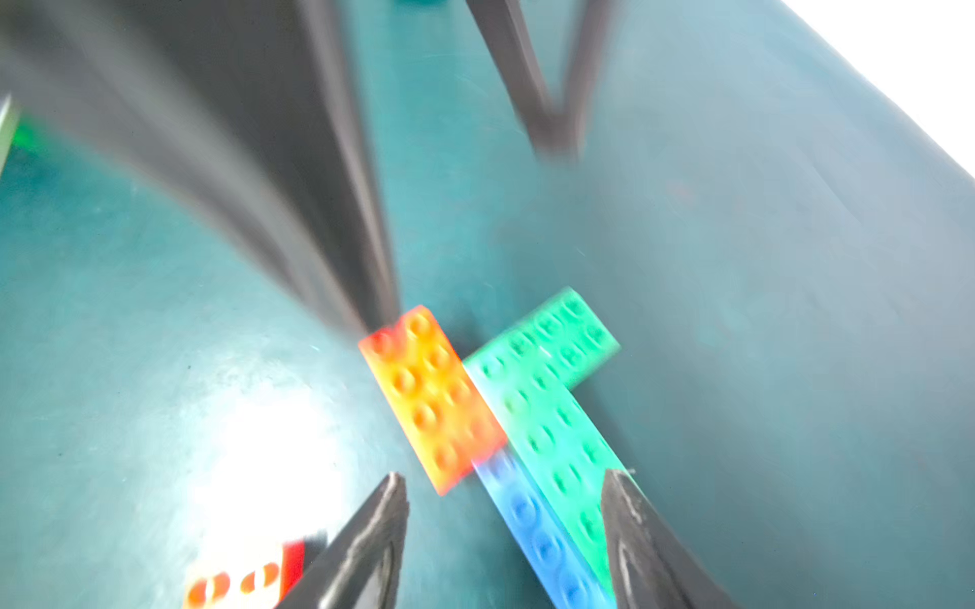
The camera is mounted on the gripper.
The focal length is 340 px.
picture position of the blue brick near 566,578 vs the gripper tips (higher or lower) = lower
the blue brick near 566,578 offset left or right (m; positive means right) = 0.028
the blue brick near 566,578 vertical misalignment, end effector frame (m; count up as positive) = -0.054
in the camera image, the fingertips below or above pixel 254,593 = above
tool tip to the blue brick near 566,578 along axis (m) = 0.008
